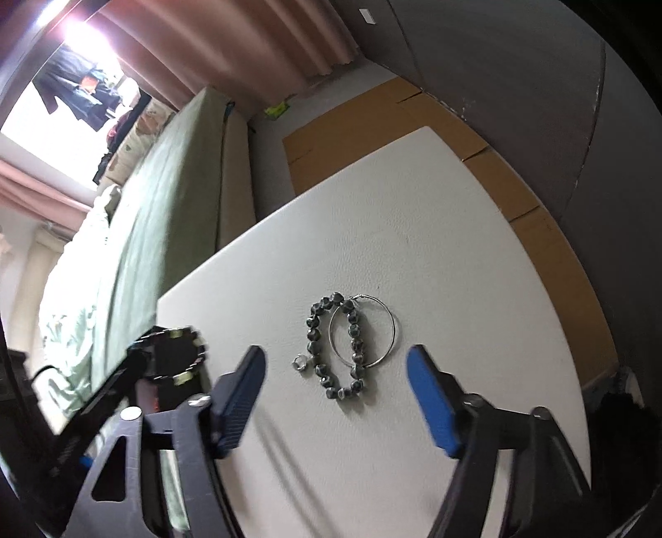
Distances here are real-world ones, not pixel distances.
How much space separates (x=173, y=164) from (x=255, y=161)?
62.9cm

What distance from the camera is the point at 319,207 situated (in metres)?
0.23

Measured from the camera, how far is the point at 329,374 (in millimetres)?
174

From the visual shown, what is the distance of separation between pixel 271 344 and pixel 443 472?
165 mm

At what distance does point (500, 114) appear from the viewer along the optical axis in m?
0.44

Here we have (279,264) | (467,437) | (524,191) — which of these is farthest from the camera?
(524,191)

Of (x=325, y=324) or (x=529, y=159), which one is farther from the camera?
(x=529, y=159)

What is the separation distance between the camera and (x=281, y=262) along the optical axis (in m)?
0.23

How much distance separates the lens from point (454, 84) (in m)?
0.54

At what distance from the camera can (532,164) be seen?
441 millimetres

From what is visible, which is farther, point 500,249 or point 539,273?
point 539,273

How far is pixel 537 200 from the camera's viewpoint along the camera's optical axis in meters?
0.49

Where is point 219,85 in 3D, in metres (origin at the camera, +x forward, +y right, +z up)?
(0.974, -0.634, 1.103)

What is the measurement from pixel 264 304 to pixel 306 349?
62mm

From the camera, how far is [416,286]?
6.38 inches

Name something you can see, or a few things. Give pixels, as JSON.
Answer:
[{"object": "dark-bead bracelet", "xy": [331, 344]}]

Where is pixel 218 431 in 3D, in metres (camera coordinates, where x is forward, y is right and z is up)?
(0.062, -0.035, -0.044)

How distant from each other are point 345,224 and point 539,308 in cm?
15.7
